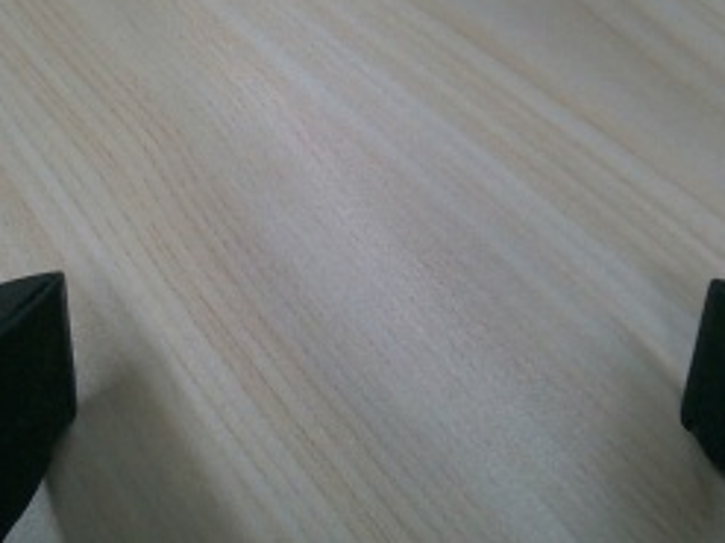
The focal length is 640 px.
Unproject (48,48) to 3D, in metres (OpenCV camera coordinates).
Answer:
(-0.065, -0.046, 0.125)

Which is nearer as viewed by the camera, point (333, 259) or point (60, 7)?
point (333, 259)

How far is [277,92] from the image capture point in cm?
12.3

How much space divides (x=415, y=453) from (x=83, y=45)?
4.03 inches

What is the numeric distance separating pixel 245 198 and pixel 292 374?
0.109 feet

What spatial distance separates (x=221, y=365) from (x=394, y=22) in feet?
0.264

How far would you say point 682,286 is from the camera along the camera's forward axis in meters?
0.111

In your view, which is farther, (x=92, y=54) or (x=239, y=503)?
(x=92, y=54)

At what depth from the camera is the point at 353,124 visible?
121mm

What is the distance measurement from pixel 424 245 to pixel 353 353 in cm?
2.3

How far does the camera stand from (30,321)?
69 mm

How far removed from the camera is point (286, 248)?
10.9 cm

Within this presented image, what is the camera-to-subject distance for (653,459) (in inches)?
3.85

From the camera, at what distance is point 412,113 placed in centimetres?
12.3

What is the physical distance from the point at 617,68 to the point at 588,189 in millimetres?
31

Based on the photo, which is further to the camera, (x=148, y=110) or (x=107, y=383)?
(x=148, y=110)

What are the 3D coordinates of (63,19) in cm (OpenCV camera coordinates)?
(-6.3, -5.4, 12.8)

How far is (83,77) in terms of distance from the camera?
12.2cm

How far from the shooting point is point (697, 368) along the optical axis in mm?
88

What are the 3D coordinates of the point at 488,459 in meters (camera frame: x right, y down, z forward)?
(0.018, 0.027, 0.096)
